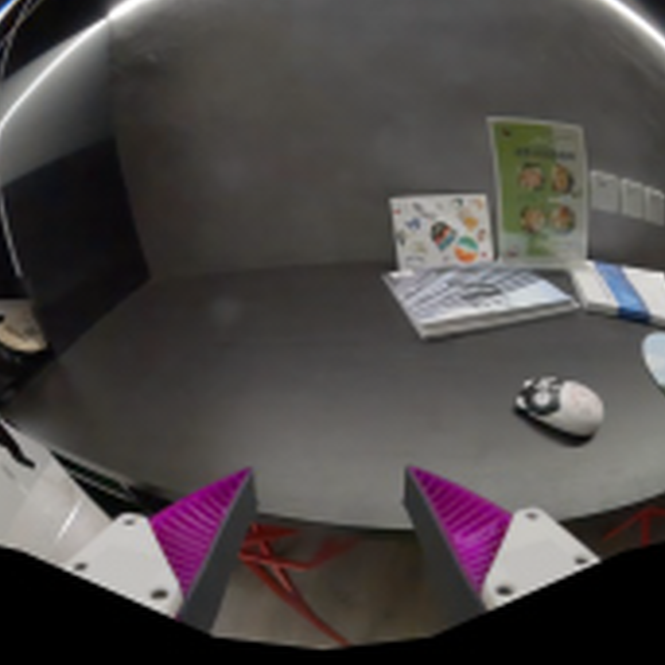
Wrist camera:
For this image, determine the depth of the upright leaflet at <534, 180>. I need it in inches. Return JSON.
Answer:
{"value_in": 20.7}
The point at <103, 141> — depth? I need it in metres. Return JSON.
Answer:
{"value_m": 0.635}
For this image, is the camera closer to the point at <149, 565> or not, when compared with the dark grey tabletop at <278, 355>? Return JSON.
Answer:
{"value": true}
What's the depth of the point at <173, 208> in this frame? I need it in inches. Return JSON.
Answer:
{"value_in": 30.6}
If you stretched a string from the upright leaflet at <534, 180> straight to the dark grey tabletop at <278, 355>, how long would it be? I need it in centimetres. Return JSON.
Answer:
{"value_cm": 57.7}
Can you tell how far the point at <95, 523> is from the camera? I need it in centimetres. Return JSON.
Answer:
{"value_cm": 123.9}
